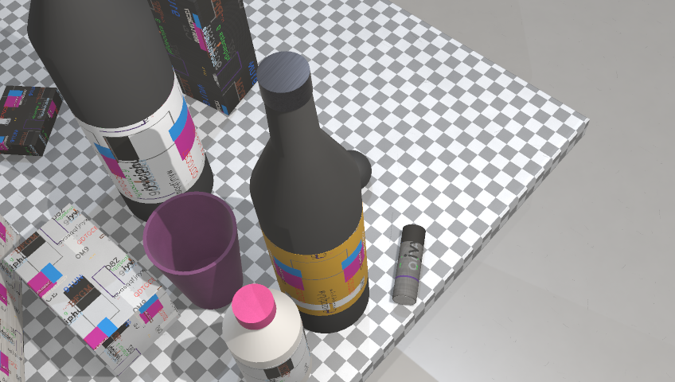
[request] Let me know the depth of the cup at (196, 245). (Unit: mm)
[reply] 689 millimetres
[request] Quick one: the bottle at (267, 336) or the spot at (173, 150), which is farther out from the camera?
[reply] The spot at (173, 150)
[request] How far does the camera sit from the box at (94, 288)? (Unit: mm)
[reply] 633 millimetres
[request] Which of the spot at (615, 206) and the spot at (134, 372) is at the greater distance from the camera?
[reply] The spot at (615, 206)
[request] Estimate how far the cup at (196, 245) lies from the spot at (612, 265) in the physical scene. (Unit: mm)
[reply] 1160 millimetres
[request] quick q: the battery at (409, 265) farther from cam than the spot at (287, 163)?
[reply] Yes
[request] Camera distance of the spot at (84, 367)? (Unit: mm)
[reply] 666 millimetres
